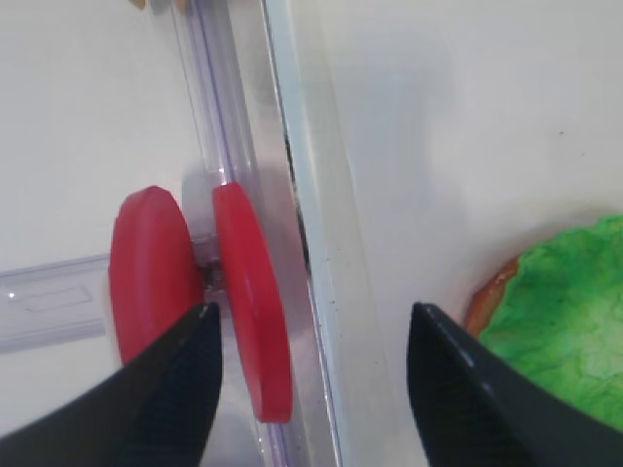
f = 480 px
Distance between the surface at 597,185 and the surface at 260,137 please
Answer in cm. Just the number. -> 15.2
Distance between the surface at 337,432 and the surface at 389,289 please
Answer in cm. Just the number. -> 7.3
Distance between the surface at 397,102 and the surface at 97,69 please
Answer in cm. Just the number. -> 12.5
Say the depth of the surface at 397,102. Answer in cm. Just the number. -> 20.6
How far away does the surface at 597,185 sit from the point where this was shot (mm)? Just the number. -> 216
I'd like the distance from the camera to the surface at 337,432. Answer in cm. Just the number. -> 22.6
